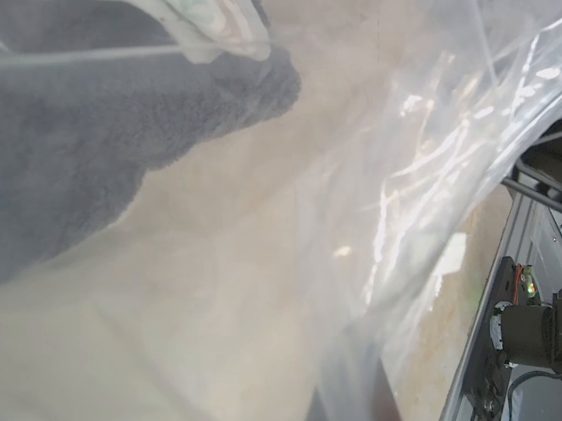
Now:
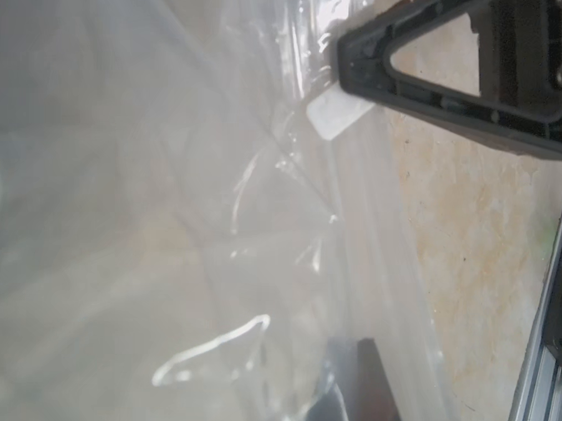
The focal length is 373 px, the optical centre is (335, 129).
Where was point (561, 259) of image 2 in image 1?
[485, 316]
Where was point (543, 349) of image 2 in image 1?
[462, 396]
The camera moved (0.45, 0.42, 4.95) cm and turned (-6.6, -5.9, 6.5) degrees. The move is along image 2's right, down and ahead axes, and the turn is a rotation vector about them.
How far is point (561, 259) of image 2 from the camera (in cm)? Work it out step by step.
In image 1: (485, 316)
Lens distortion: small, but non-square pixels can throw off triangulation
Depth ~ 41.5 cm
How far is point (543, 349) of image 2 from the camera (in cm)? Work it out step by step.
In image 1: (462, 396)
Lens distortion: small, but non-square pixels can throw off triangulation
Depth ~ 36.3 cm
